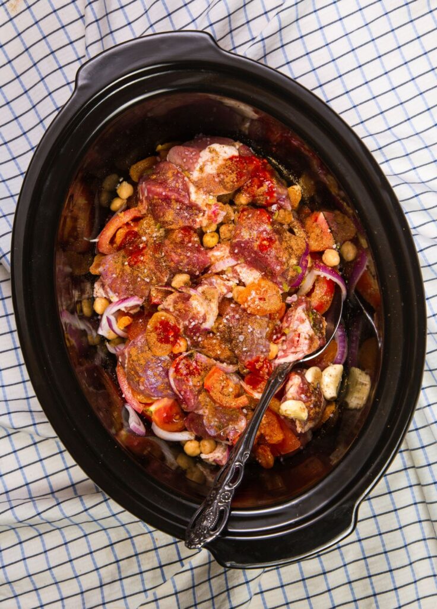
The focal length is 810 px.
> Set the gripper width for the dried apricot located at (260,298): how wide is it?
1.0 in.
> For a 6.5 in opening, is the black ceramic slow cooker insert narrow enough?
No.
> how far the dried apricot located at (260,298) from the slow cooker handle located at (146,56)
6.9 in.
